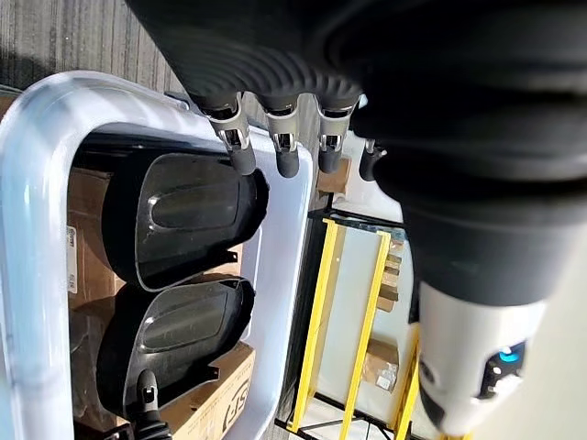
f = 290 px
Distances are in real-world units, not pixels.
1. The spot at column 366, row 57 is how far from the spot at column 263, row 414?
That's roughly 56.8 centimetres.
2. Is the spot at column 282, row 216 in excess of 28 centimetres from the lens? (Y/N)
Y
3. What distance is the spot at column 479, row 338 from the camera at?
It's about 6.7 centimetres away.
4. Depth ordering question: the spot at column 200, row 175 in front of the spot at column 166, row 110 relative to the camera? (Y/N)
N
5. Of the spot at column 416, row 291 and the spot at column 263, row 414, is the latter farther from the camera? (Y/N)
Y
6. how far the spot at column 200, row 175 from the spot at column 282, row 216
19.0 centimetres or so.
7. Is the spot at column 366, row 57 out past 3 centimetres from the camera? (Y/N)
Y
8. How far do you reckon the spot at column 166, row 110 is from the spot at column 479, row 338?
That's roughly 21.2 centimetres.
